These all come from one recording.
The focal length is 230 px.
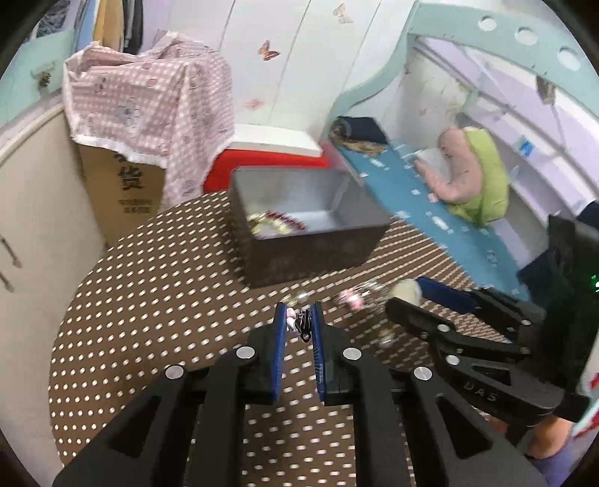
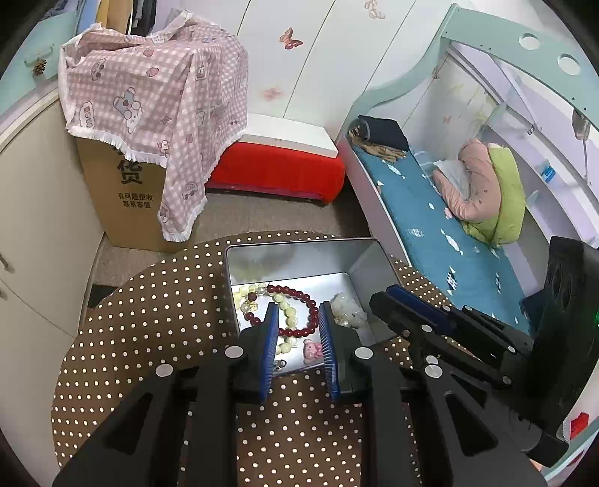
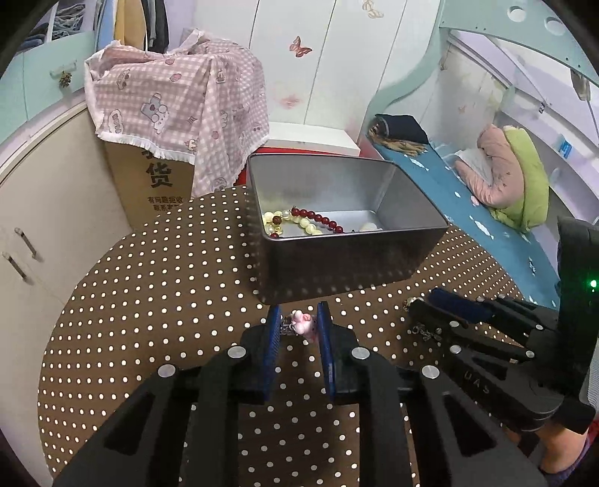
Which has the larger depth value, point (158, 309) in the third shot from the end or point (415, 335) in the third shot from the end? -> point (158, 309) in the third shot from the end
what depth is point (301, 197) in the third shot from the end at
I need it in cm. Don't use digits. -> twenty-seven centimetres
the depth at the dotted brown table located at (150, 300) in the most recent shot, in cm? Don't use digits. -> fifteen centimetres
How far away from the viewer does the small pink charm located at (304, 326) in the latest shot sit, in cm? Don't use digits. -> thirteen centimetres
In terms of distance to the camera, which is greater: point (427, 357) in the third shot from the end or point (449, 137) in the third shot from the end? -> point (449, 137) in the third shot from the end
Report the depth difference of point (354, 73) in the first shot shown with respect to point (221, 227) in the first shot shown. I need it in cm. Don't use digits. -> eighty-nine centimetres
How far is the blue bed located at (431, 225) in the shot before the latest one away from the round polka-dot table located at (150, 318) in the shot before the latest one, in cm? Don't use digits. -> one hundred thirteen centimetres
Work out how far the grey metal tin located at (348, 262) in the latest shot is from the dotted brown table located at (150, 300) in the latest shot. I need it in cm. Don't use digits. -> fifteen centimetres
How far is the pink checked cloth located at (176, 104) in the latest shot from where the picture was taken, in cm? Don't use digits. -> forty-six centimetres
